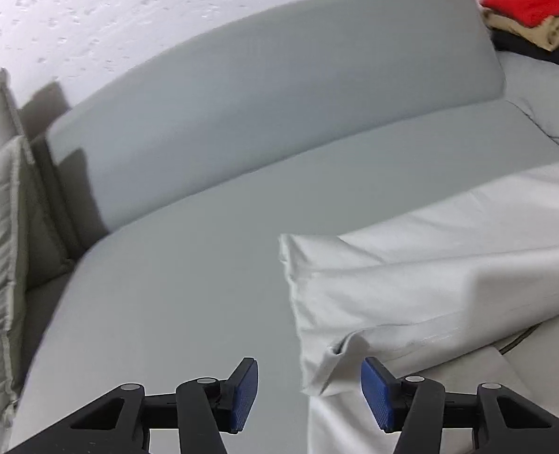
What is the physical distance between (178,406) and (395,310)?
0.21 metres

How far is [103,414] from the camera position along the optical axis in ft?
0.25

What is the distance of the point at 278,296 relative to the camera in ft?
1.01

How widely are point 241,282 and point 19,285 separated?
15.93 inches

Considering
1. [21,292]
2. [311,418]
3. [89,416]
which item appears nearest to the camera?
[89,416]

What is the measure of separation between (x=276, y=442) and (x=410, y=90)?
22.11 inches

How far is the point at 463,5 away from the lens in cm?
49.2

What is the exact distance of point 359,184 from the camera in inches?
17.05

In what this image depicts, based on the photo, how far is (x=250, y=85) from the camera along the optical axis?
0.56 metres

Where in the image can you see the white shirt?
[475, 280]

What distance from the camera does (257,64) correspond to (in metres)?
0.55

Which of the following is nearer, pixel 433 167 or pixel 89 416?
pixel 89 416

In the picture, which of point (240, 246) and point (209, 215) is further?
point (209, 215)

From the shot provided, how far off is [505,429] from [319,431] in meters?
0.15

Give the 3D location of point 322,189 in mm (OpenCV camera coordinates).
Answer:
(53, -48, 441)

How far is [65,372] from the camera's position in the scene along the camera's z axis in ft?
0.95

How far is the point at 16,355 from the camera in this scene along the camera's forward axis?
13.25 inches

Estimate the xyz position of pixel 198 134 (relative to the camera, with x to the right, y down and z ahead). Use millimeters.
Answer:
(-142, -165, 589)

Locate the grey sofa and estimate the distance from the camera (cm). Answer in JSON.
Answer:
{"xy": [169, 280], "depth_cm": 36.7}
